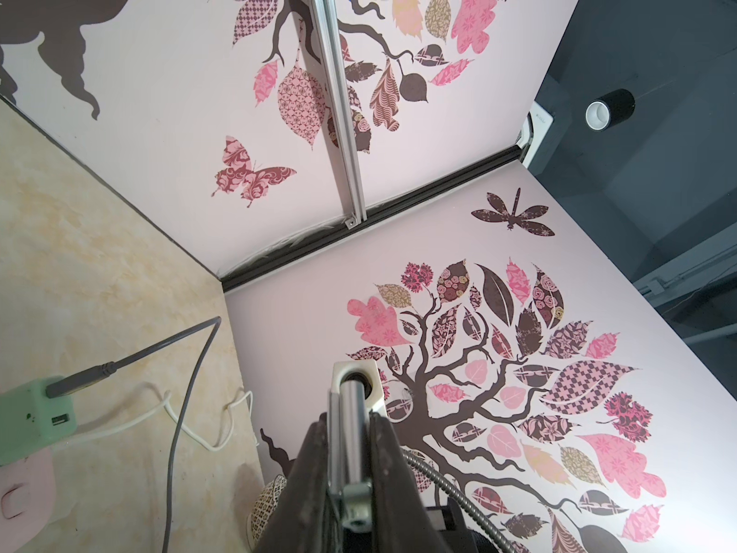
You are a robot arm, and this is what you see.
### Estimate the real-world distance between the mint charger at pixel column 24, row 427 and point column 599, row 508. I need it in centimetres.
~85.8 cm.

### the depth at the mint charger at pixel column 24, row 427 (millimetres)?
~182 mm.

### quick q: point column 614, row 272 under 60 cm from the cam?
No.

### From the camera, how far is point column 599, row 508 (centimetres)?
~63.8 cm.

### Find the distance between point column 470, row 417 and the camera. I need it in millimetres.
~710 mm.

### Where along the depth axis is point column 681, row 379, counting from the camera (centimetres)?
~71.4 cm.

